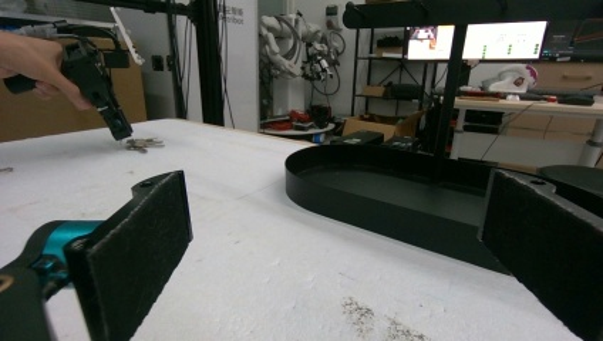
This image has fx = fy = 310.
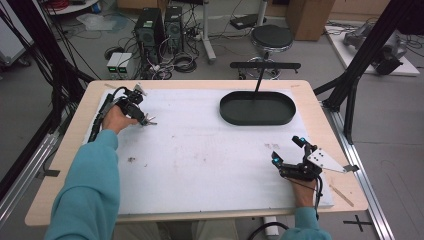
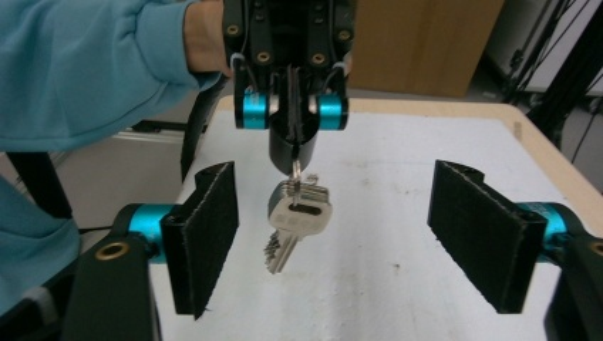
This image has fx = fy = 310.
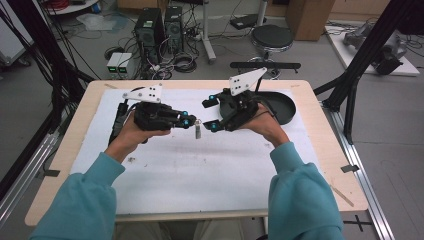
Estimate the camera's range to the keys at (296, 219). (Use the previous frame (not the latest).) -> about 12.0 cm
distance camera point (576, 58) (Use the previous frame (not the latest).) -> about 103.5 cm
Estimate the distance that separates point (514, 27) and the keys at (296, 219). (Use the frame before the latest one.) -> about 242.0 cm
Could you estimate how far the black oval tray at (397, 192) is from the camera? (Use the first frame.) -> about 33.7 cm
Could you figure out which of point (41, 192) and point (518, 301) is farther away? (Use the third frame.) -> point (41, 192)
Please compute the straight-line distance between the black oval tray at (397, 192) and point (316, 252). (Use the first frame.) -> about 14.7 cm
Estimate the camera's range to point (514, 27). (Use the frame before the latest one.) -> about 192.1 cm
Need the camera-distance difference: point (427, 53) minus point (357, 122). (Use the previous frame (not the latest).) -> about 135.5 cm
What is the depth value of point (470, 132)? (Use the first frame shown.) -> about 169.0 cm
